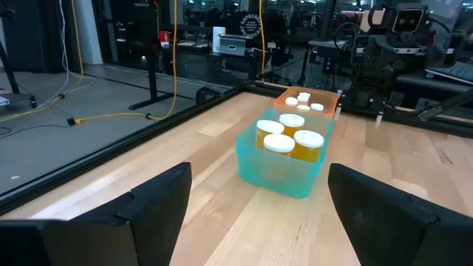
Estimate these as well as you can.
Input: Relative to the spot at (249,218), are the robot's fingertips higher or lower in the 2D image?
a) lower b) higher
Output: b) higher
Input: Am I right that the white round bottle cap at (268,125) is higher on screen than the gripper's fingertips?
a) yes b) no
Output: a) yes
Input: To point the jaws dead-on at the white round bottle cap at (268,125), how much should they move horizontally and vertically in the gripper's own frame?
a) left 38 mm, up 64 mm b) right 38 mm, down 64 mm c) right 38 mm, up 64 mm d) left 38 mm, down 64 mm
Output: b) right 38 mm, down 64 mm
